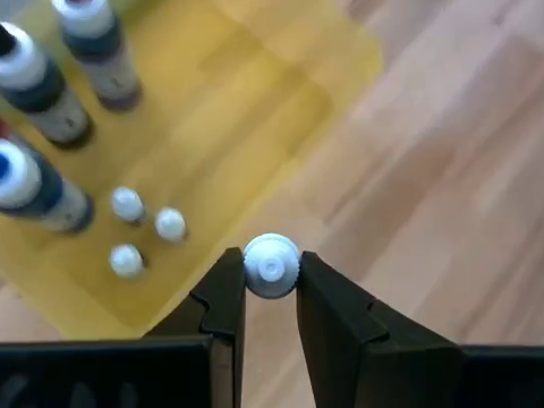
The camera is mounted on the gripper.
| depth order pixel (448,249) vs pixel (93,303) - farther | pixel (448,249) |
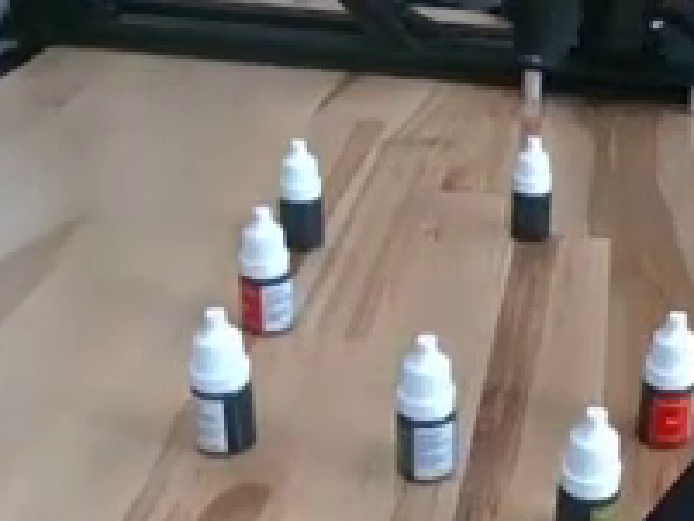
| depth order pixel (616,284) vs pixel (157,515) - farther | pixel (616,284) |
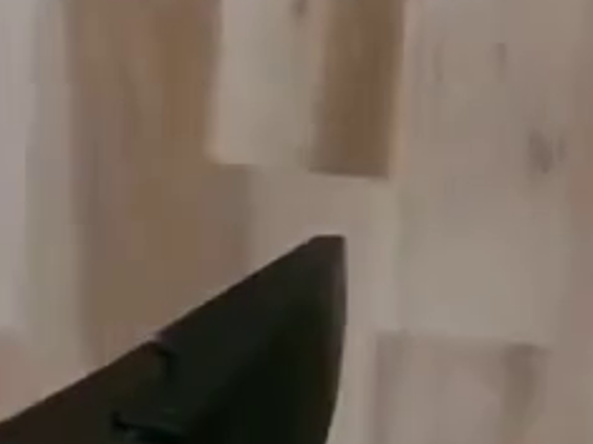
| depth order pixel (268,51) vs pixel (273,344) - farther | pixel (268,51) |
